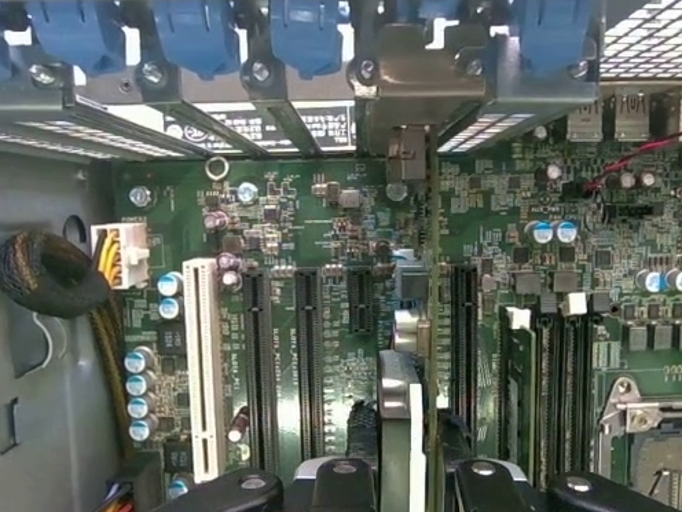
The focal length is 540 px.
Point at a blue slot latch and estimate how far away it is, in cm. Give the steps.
Location: (198, 32)
Edge pixels: (161, 43), (233, 27)
Size in pixels = sqrt((233 - 161)^2 + (43 - 27)^2) = 74 px
Physical size: about 1.2 cm
Distance = focal length * physical size / size in pixels = 540 * 1.2 / 74 = 8.8 cm
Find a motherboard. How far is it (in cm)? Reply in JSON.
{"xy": [597, 252], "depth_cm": 21.8}
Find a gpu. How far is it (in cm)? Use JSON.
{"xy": [400, 452], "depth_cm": 13.7}
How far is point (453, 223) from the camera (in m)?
0.216
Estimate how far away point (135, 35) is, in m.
0.099
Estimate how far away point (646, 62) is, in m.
0.158
